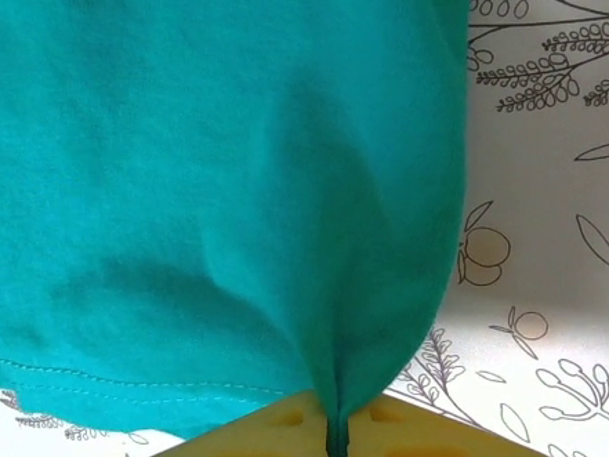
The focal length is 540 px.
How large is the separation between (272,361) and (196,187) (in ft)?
0.14

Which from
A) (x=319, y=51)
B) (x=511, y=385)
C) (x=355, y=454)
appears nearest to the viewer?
(x=355, y=454)

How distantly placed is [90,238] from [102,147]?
0.072ft

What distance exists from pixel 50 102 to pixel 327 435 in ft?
0.31

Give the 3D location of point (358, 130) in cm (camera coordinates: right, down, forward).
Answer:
(1.0, -1.9, 10.1)

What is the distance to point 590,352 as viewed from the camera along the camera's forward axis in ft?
0.37

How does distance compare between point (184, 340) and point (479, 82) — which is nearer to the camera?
point (479, 82)

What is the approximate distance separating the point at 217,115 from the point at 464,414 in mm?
89

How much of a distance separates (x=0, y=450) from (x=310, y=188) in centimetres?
15.2

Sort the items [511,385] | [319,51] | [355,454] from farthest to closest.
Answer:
[511,385] > [319,51] > [355,454]

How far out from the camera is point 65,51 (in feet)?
0.38

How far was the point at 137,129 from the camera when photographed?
0.382 feet

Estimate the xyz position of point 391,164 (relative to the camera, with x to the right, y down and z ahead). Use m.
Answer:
(0.016, -0.012, 0.100)

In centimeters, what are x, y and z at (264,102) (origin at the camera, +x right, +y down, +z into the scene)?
(-0.8, -2.5, 10.7)

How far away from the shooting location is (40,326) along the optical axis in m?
0.13

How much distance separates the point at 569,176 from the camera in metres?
0.10

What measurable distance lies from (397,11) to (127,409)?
113mm

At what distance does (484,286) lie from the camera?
0.379 ft

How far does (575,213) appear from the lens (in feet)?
0.34

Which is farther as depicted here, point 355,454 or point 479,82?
point 479,82

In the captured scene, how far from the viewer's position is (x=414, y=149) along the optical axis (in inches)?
3.87

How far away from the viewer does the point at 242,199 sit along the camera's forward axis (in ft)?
0.37

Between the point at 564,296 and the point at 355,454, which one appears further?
the point at 564,296
